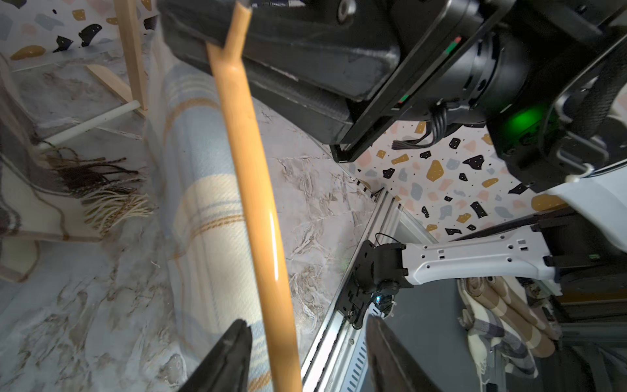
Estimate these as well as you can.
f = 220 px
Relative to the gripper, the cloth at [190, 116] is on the left.
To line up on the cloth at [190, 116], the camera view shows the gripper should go up.
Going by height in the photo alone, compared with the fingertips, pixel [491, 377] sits lower.
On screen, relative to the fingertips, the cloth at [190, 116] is higher.
